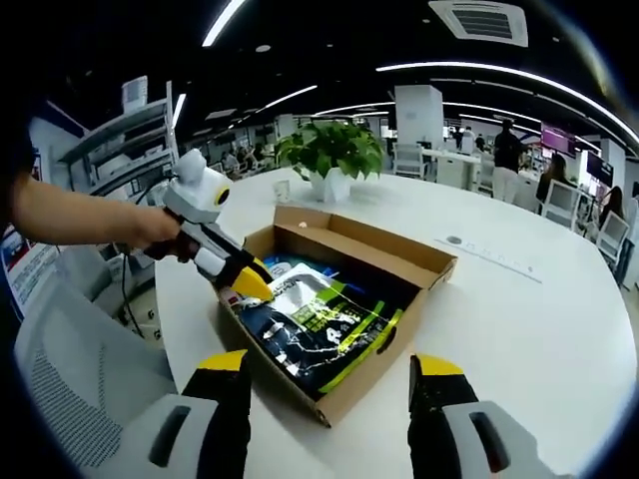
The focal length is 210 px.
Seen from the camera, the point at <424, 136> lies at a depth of 4.2 meters.
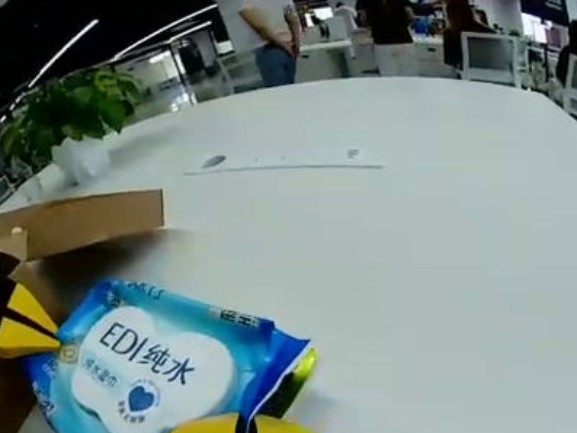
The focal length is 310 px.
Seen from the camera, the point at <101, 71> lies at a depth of 0.6 meters.
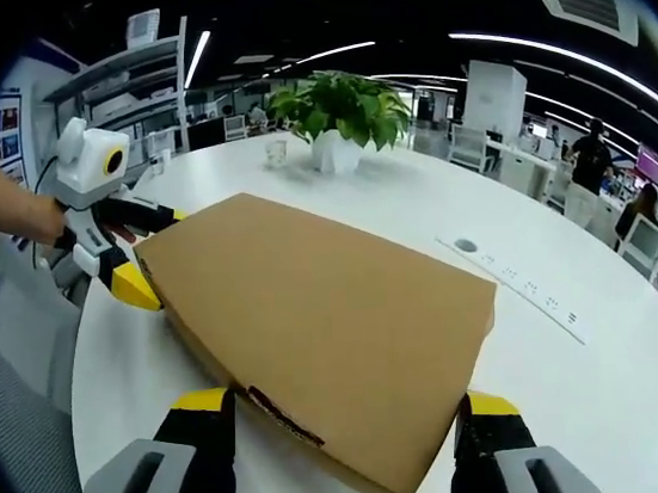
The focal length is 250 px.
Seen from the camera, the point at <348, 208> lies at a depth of 0.5 meters.
